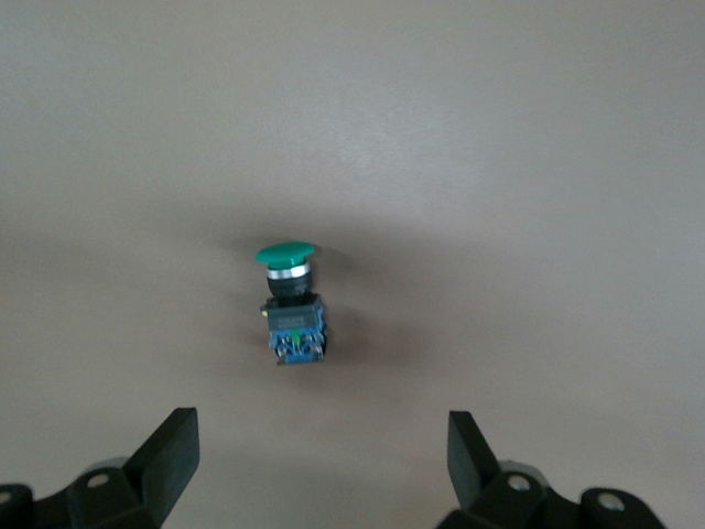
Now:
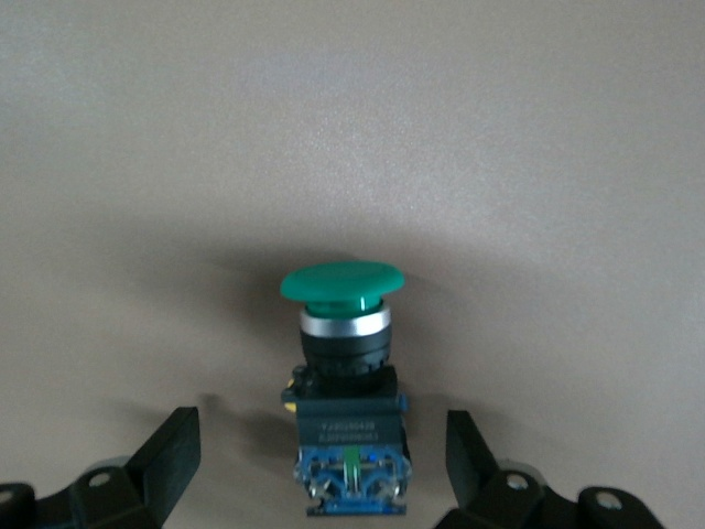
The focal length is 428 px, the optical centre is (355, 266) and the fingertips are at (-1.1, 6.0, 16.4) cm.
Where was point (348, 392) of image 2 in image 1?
[291, 304]
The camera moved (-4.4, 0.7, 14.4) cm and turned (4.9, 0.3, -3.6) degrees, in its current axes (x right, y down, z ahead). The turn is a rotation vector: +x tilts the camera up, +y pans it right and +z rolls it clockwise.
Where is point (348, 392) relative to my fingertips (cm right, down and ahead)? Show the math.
In image 1: (291, 304)
Lens distortion: small
Without the rotation = (291, 304) rotated by (-4.9, -0.3, 3.6) degrees = (285, 337)
Parallax in x = 285 - 348 = -63 px
Pixels from centre = 285 - 355 = -70 px
Depth = (focal length * move right - pixels from centre * move ahead) / parallax = (428 * (-4.4) - (-70) * 14.4) / (-63) = (-1883.2 - (-1008)) / (-63) = -875.2 / (-63) = 13.9 cm
Right of the camera = (x - centre x) * depth / focal length = (348 - 355) * 13.9 / 428 = -0.2 cm
Down from the camera = (y - centre y) * depth / focal length = (392 - 266) * 13.9 / 428 = 4.1 cm
From the fingertips = (right, down, depth) - fingertips = (-0.2, 4.1, 13.9) - (-1.1, 6.0, 16.4) = (0.9, -1.9, -2.5) cm
Would the fingertips close on that exact spot? no
